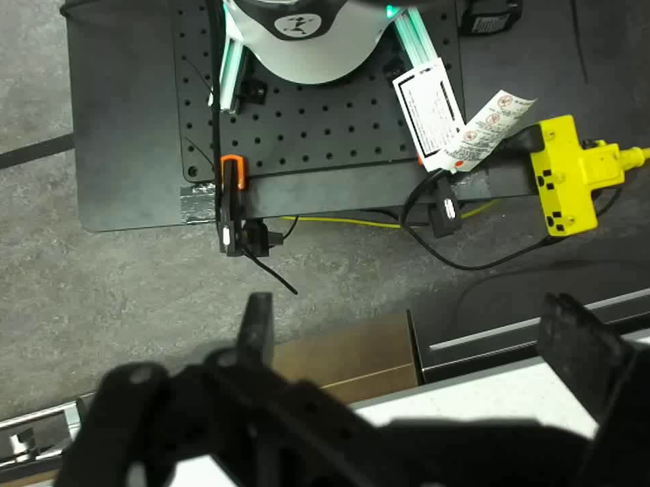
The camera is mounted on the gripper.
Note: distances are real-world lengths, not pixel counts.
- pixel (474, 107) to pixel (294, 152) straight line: 18.7 cm
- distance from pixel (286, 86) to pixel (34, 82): 134.9 cm
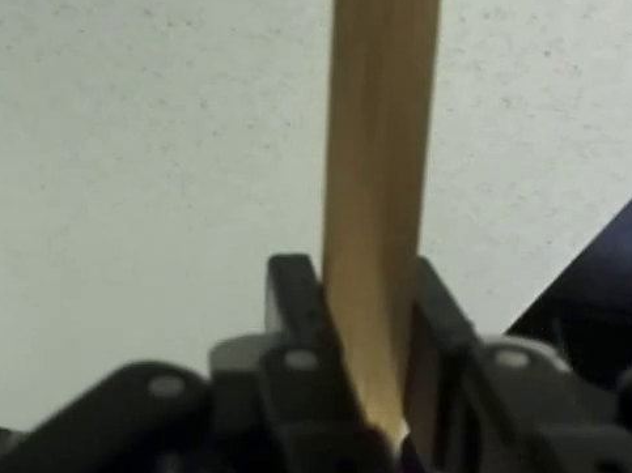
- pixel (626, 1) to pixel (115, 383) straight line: 25.4 cm
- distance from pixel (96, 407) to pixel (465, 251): 36.8 cm
